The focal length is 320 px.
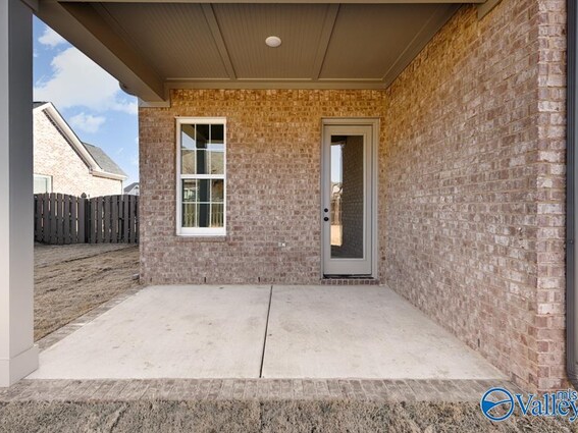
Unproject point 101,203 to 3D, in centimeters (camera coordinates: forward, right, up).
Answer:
(1103, -667, 47)

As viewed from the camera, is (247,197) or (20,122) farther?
(247,197)

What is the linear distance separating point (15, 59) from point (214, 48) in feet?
7.38

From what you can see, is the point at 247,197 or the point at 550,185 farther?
the point at 247,197

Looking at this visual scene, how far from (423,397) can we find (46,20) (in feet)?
14.6

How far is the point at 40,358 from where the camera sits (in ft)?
8.69

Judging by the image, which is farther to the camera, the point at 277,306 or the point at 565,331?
the point at 277,306

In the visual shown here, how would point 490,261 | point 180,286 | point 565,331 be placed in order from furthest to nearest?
point 180,286 → point 490,261 → point 565,331

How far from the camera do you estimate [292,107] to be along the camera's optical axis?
5.12 m

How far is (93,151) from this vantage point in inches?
721

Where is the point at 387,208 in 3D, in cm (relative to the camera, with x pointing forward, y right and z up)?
(507, 157, 13)

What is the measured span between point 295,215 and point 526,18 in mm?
3573

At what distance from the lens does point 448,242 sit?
11.0 ft

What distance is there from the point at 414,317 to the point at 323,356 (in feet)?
5.03

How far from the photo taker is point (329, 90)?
202 inches

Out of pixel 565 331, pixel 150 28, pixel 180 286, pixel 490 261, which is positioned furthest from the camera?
pixel 180 286

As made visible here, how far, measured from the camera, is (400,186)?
462 cm

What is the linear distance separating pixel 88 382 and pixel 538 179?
139 inches

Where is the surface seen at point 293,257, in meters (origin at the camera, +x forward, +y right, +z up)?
(5.18, 0.06, -0.67)

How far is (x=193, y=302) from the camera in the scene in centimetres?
426

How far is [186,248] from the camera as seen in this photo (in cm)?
517

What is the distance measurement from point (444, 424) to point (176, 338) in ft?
7.71

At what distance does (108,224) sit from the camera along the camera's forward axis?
1107 cm
